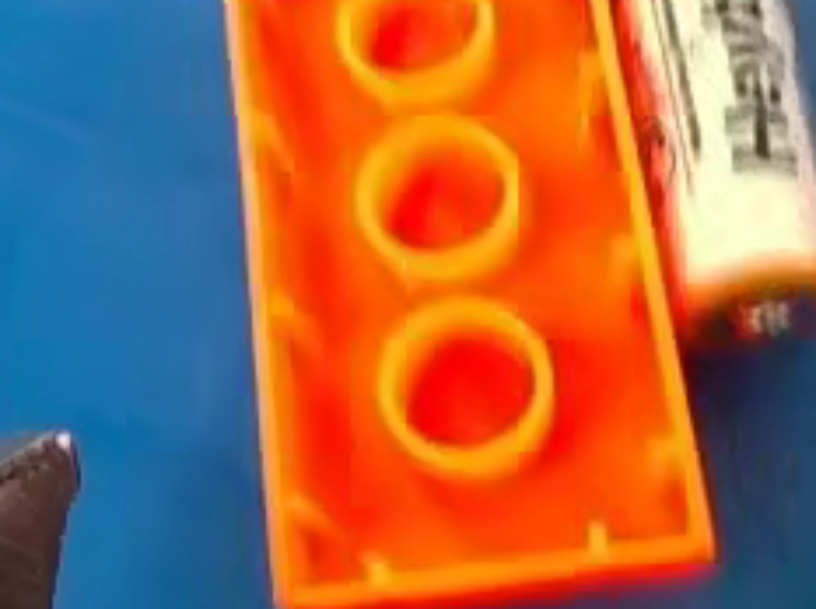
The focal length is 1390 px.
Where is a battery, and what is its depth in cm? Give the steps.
Pixel: (719, 33)
Edge pixels: (637, 50), (789, 20)
Apparent size = sqrt((789 - 637)**2 + (50 - 20)**2) = 155 px
Physical size ~ 1.3 cm
Depth = focal length * physical size / apparent size = 1390 * 1.3 / 155 = 11.7 cm
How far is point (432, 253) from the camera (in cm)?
11.0
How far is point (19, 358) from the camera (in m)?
0.132
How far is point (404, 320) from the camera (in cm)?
11.0
